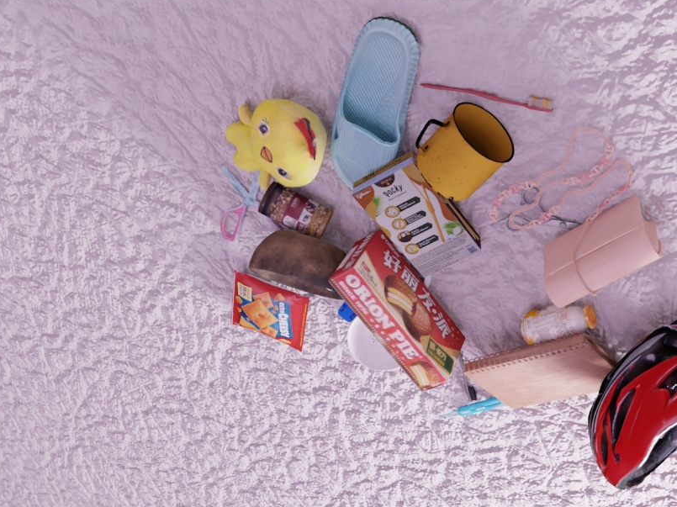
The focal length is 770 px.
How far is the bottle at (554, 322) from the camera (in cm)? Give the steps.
Edges: (520, 330), (595, 312)
Real size ≈ 11.5 cm
Apparent size = √((595 - 520)² + (330 - 312)²) = 77 px
Depth = focal length × real size / apparent size = 770 × 11.5 / 77 = 115.0 cm
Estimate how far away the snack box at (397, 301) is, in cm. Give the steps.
Edges: (348, 251), (452, 372)
Real size ≈ 24.6 cm
Apparent size = √((452 - 348)² + (372 - 251)²) = 160 px
Depth = focal length × real size / apparent size = 770 × 24.6 / 160 = 118.4 cm
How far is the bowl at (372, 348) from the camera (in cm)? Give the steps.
Edges: (353, 319), (397, 369)
Real size ≈ 11.2 cm
Apparent size = √((397 - 353)² + (369 - 319)²) = 67 px
Depth = focal length × real size / apparent size = 770 × 11.2 / 67 = 128.7 cm
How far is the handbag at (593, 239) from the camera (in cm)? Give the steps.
Edges: (569, 138), (659, 259)
Real size ≈ 20.0 cm
Apparent size = √((659 - 569)² + (259 - 138)²) = 151 px
Depth = focal length × real size / apparent size = 770 × 20.0 / 151 = 102.0 cm
